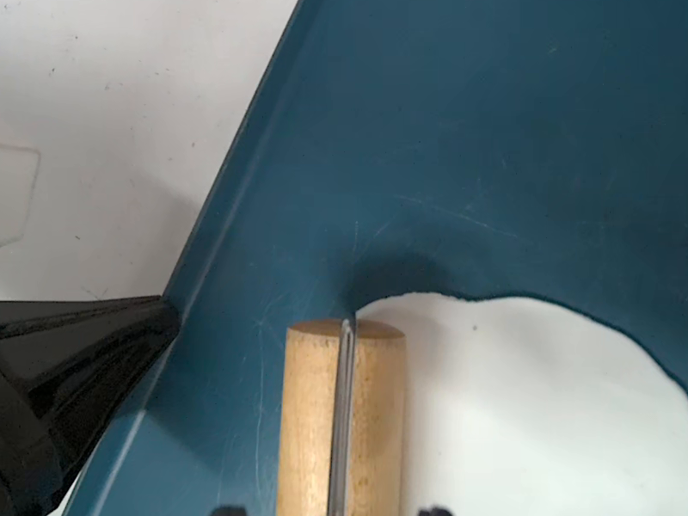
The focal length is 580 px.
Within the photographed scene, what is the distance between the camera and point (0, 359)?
0.186m

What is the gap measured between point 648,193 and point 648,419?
0.065m

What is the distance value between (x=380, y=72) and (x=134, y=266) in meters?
0.142

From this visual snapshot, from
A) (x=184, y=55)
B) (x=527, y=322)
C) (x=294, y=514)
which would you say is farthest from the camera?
(x=184, y=55)

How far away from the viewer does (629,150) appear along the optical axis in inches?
7.45

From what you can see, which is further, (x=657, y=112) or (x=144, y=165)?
(x=144, y=165)

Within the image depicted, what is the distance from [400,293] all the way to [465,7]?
104 mm

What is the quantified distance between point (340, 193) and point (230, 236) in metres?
0.054

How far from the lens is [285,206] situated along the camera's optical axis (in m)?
0.238

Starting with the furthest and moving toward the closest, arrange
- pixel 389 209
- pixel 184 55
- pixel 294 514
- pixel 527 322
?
pixel 184 55, pixel 389 209, pixel 527 322, pixel 294 514

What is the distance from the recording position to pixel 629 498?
182mm

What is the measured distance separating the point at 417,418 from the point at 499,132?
0.323 ft

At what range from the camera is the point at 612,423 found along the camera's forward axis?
0.185 m

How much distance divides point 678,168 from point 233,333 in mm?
172

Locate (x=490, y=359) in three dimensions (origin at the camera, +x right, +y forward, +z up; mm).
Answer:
(49, 200, -31)

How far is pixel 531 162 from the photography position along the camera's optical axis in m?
0.201

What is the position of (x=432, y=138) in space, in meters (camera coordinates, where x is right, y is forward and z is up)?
(0.033, 0.215, 0.042)

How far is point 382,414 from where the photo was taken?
0.571 ft

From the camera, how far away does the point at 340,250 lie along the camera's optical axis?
226 millimetres

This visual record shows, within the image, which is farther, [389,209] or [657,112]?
[389,209]

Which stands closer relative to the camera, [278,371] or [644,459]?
[644,459]

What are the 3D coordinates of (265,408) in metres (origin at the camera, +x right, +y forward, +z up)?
(-0.031, 0.234, -0.055)

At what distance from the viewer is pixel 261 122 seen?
0.798ft
